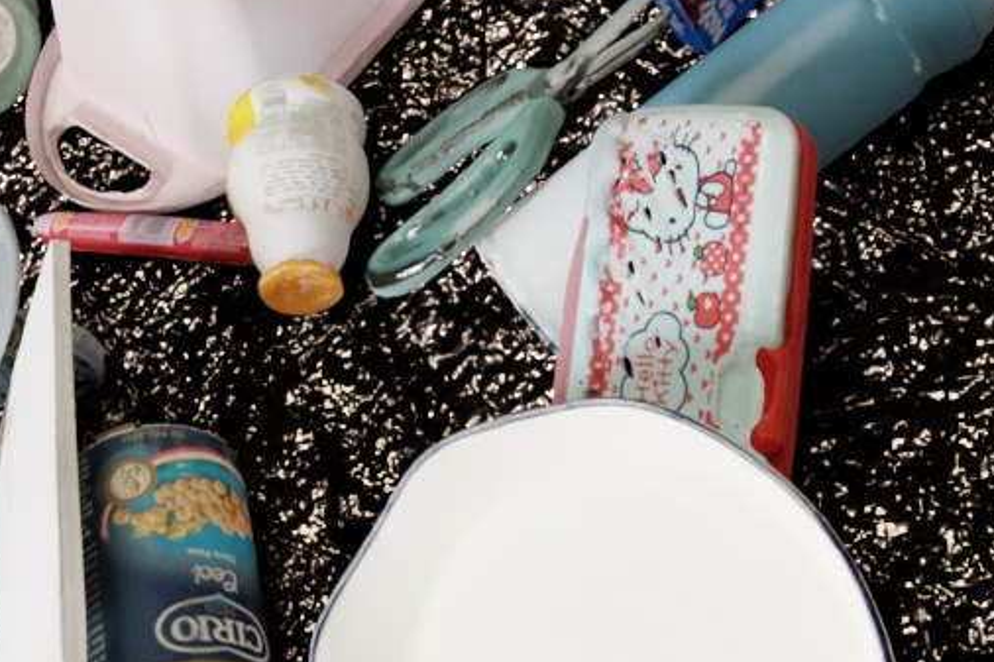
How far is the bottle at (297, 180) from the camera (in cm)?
78.9
